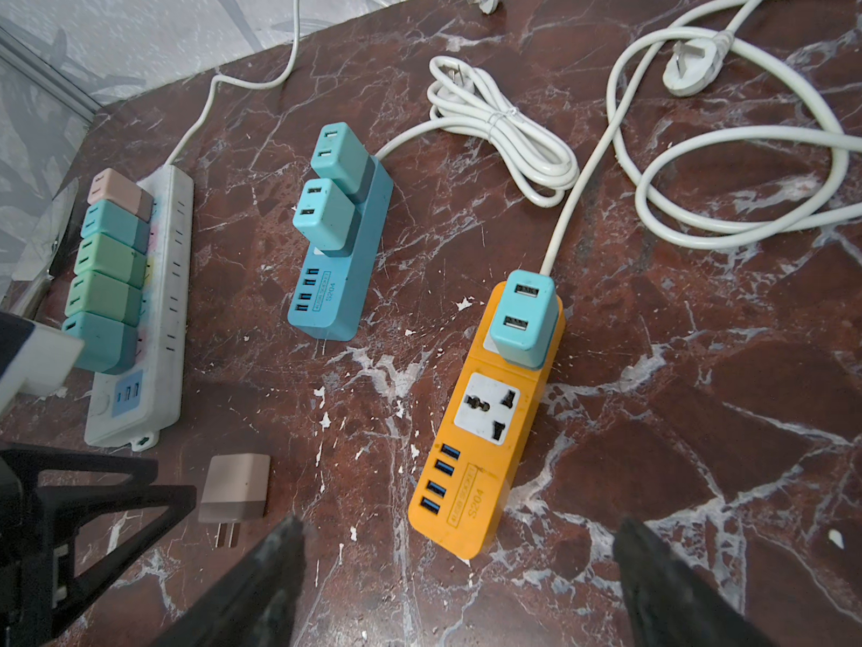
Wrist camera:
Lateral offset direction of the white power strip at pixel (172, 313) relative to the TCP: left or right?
Left.
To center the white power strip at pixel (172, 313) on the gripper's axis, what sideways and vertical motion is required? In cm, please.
Left by 29.4 centimetres, then down by 6.8 centimetres.
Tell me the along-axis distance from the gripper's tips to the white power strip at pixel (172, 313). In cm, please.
Roughly 27.5 centimetres.
